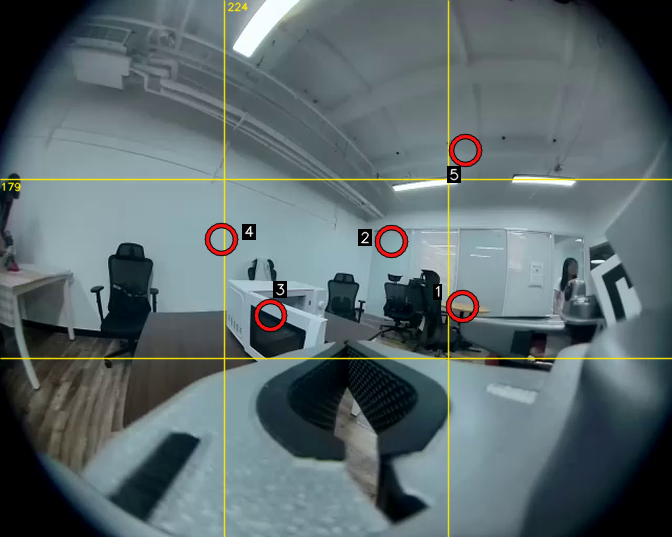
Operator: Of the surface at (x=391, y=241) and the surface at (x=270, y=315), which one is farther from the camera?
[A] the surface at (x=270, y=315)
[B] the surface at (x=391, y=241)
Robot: B
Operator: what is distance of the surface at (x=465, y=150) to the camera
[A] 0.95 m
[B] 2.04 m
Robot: B
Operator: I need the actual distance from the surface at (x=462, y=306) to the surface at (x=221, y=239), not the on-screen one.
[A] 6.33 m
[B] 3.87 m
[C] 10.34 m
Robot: B
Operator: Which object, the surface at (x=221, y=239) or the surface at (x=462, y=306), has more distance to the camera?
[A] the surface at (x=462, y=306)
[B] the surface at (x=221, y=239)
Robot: A
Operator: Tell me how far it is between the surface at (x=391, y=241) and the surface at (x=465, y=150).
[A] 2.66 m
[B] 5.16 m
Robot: A
